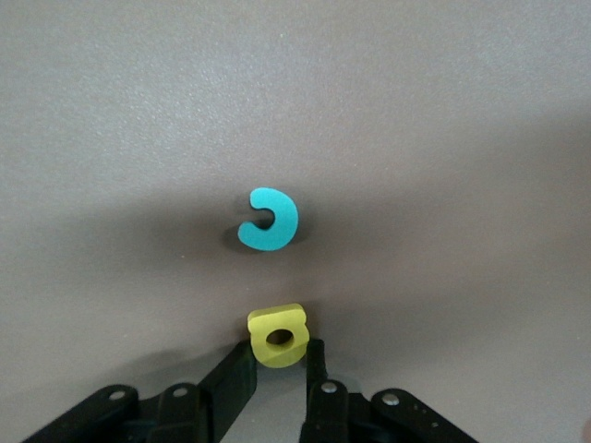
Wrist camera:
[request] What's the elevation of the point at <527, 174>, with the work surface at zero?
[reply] It's 0.0 cm up.
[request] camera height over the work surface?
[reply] It's 14.8 cm up.
